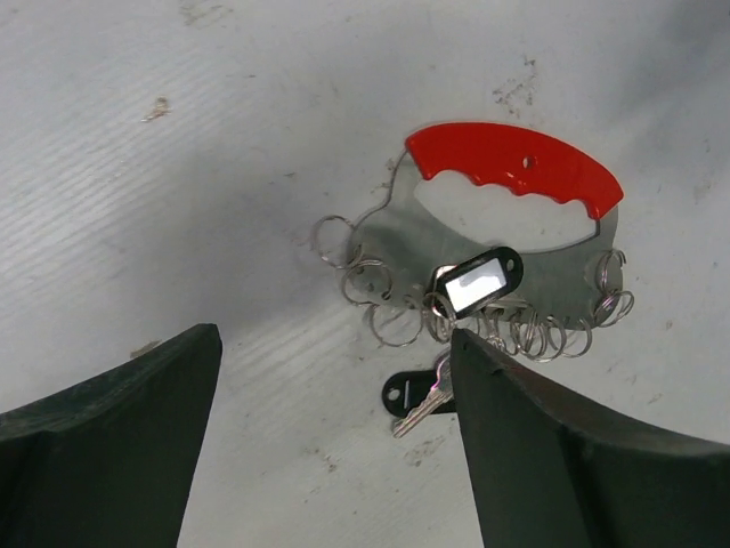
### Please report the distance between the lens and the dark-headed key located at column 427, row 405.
about 9.4 inches

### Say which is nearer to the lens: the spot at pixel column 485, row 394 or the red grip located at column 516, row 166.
the spot at pixel column 485, row 394

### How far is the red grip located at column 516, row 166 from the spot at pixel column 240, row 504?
about 7.8 inches

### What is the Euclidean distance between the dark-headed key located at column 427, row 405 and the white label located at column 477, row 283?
about 2.5 inches

